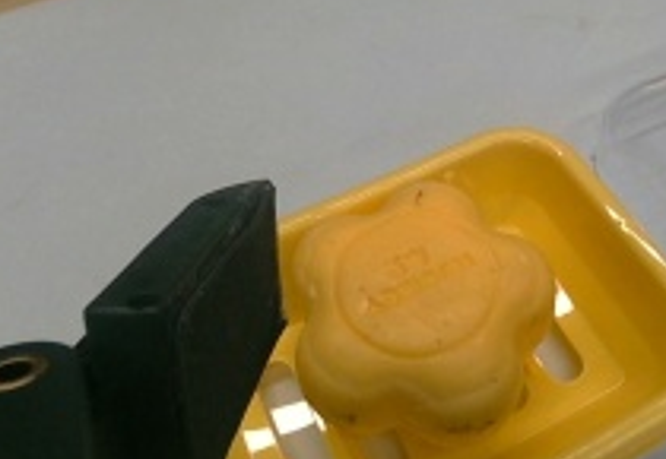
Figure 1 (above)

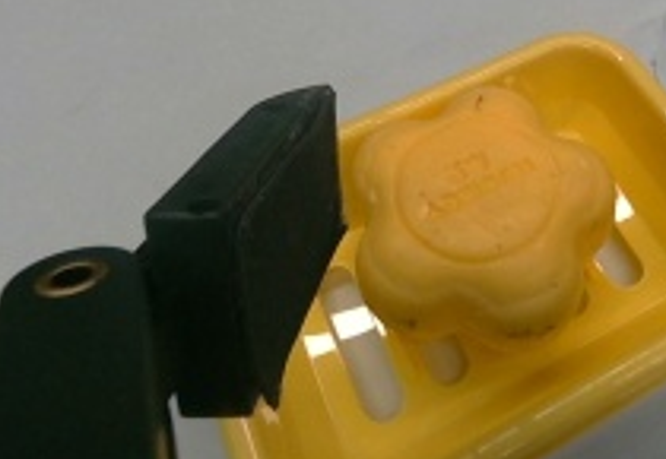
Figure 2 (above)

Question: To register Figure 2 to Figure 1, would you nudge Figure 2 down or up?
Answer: down

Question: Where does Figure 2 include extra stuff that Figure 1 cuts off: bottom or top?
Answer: bottom

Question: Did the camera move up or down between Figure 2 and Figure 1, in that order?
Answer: up

